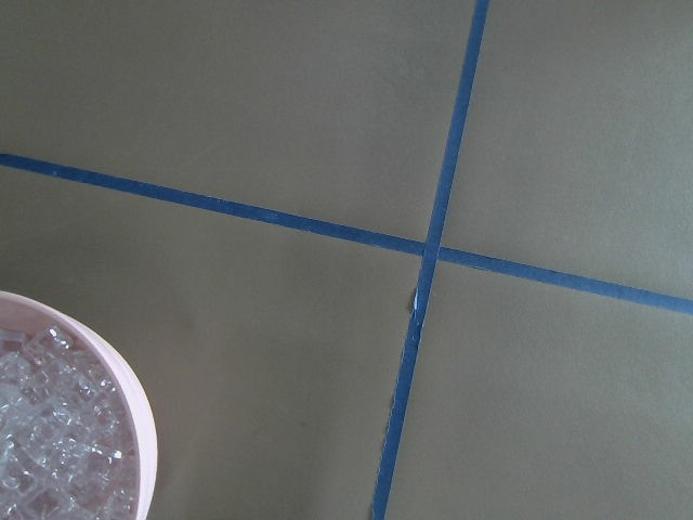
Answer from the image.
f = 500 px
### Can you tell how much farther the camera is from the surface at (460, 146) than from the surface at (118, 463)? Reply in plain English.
It's 0.072 m farther away.

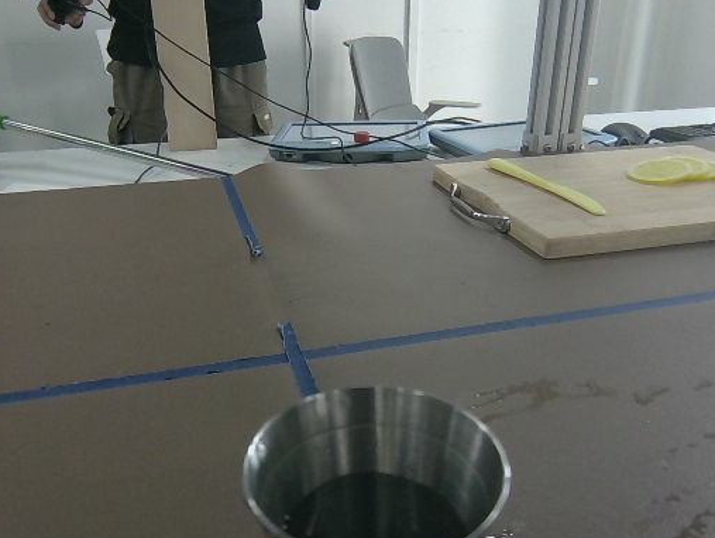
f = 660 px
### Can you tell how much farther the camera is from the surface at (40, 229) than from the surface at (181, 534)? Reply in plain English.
It's 0.321 m farther away.

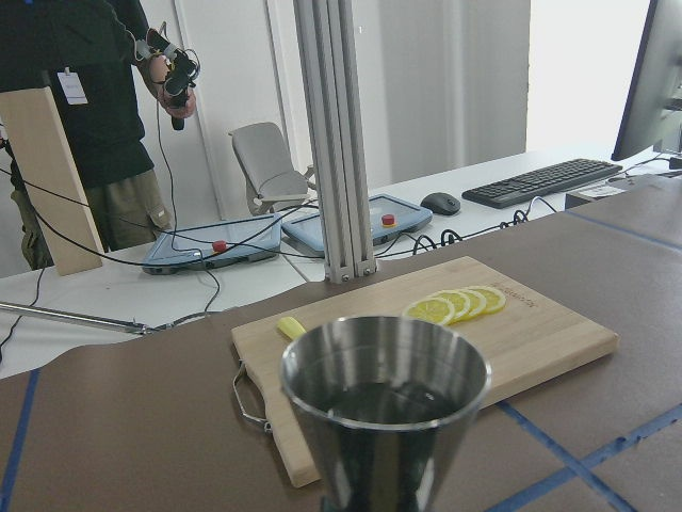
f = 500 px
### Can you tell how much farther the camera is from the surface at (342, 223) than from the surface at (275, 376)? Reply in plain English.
It's 0.165 m farther away.

